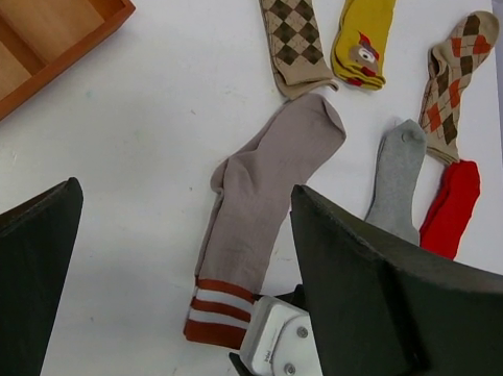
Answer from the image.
How far does the hand need to go straight ahead to be even with the red-striped cuff? In inches, please.
Approximately 2 in

The taupe sock at pixel (255, 181) sits on which side of the fingers, left or right?
Right

How much approach distance remains between the fingertips and the taupe sock at pixel (255, 181)? In inches, please.
Approximately 6 in

is the red-striped cuff left of the jaws
No

